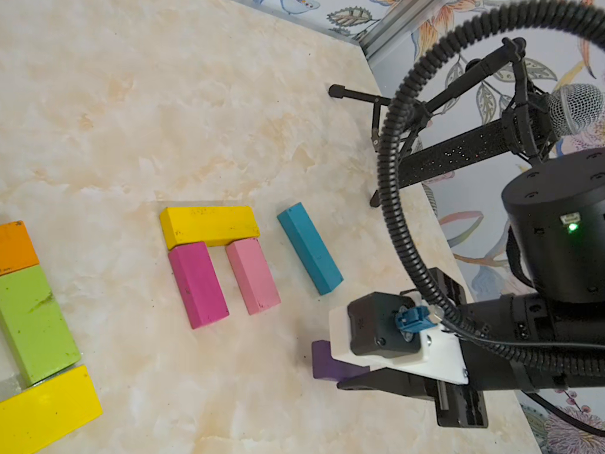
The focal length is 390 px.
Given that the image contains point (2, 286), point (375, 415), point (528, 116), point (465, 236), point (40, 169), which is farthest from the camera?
point (465, 236)

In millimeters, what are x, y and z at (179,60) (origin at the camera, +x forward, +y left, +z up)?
(398, 126, 156)

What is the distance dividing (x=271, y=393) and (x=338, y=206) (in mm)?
244

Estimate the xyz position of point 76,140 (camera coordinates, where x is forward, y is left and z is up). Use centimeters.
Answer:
(27.8, 17.0, 6.1)

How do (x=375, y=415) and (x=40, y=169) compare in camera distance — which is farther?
(x=375, y=415)

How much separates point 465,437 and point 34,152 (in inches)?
20.83

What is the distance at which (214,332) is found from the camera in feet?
0.983

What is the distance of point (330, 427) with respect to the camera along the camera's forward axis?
1.138 feet

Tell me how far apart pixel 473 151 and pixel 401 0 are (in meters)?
0.360

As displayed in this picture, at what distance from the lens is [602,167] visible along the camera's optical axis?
226mm

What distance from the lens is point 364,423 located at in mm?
381

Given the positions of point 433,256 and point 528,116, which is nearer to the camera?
point 528,116

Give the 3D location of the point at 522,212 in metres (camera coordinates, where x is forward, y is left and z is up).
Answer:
(0.231, -0.110, 0.005)

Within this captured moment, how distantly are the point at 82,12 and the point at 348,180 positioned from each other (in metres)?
0.345

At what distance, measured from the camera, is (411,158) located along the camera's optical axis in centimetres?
58.0

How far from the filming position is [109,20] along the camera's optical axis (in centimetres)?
35.1

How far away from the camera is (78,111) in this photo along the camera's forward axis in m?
0.290

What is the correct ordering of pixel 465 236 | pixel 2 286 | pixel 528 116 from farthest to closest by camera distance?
pixel 465 236 → pixel 528 116 → pixel 2 286

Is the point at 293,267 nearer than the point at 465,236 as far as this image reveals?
Yes

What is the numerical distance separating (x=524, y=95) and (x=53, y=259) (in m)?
0.483

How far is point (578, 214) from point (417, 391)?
0.140m

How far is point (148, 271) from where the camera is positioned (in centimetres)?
27.8

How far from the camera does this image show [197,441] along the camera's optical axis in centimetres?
25.4
